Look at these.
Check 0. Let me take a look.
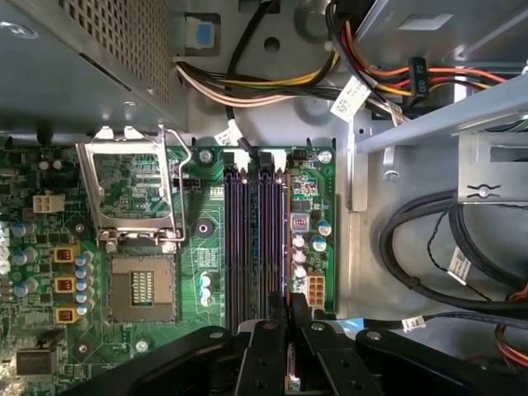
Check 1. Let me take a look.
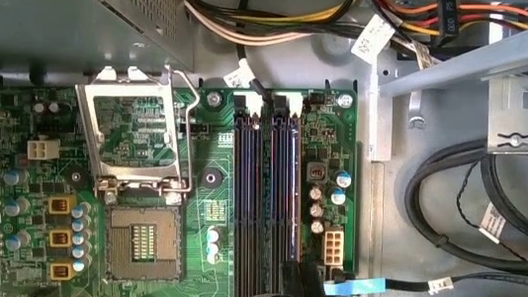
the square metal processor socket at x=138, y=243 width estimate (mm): 39
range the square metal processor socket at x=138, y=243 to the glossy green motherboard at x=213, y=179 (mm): 55
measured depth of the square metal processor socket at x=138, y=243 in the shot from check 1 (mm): 217
